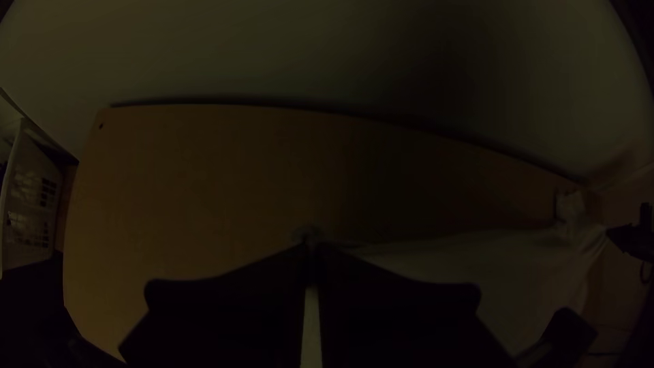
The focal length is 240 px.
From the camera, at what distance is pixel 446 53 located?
0.518 ft

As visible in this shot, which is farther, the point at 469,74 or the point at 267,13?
the point at 469,74

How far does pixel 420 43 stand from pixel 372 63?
1.89 inches

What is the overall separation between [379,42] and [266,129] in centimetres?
13.0

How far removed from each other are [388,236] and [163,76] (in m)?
0.280

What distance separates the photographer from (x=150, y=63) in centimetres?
17.5

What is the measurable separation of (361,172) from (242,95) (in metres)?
0.149

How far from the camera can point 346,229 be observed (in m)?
0.197

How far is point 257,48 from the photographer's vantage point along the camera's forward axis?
0.576ft

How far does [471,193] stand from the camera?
21.9cm

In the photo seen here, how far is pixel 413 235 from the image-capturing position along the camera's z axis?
0.200m

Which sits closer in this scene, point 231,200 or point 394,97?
point 231,200

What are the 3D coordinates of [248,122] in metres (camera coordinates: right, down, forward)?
(-0.062, -0.063, 0.218)

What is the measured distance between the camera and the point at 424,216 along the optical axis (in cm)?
20.6

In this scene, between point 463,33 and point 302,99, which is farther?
point 302,99

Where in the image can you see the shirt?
[504,272]

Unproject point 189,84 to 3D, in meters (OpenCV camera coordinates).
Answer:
(-0.133, -0.111, 0.214)

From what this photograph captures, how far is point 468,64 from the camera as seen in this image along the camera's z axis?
0.161 m
